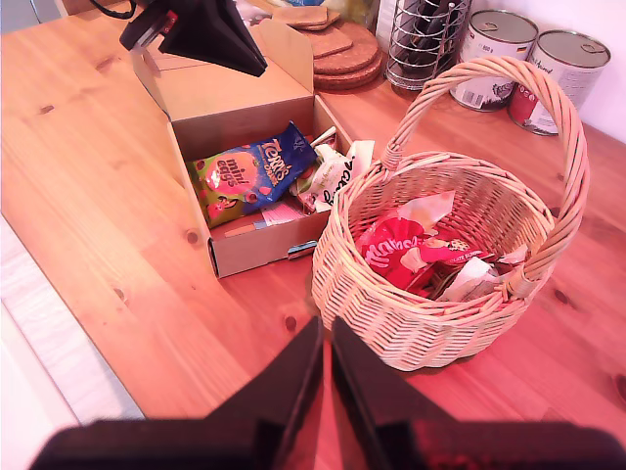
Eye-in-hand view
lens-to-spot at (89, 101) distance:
25.9 inches
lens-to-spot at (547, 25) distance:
26.6 inches
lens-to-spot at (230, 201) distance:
20.2 inches
